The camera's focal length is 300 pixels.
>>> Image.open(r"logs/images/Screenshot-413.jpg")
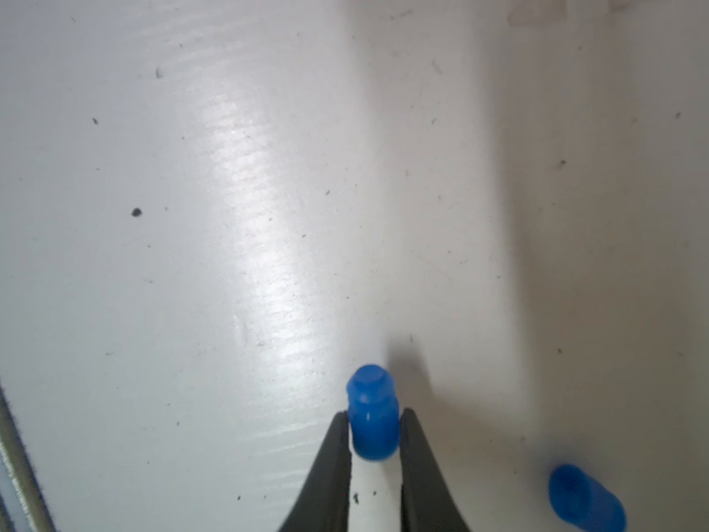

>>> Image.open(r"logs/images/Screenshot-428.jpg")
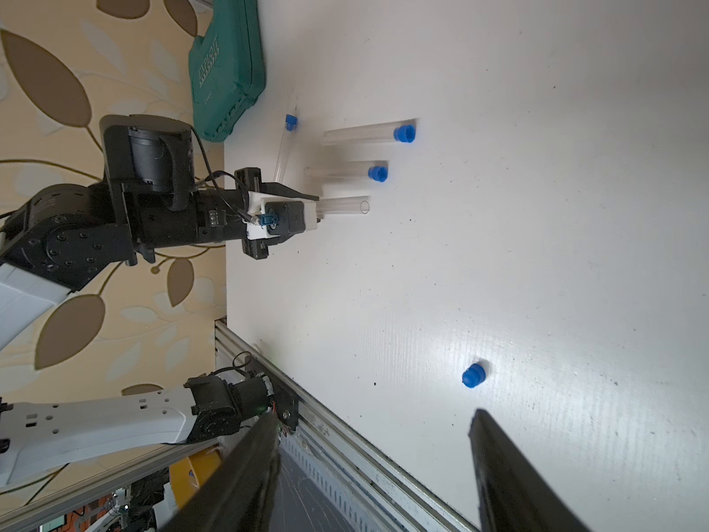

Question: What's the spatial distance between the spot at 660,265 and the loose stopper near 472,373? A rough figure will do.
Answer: ~15 cm

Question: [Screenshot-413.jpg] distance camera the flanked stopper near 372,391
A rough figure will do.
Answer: Its depth is about 9 cm.

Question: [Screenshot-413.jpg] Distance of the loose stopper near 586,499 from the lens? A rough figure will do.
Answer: About 9 cm from the camera.

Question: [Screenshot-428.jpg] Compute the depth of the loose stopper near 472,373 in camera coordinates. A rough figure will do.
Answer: The loose stopper near 472,373 sits about 27 cm away.

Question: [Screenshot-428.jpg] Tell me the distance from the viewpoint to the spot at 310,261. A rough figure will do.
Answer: Its depth is about 45 cm.

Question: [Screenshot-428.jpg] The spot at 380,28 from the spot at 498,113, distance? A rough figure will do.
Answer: It comes to 18 cm.

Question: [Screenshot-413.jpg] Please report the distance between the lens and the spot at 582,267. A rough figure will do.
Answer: That's 10 cm.

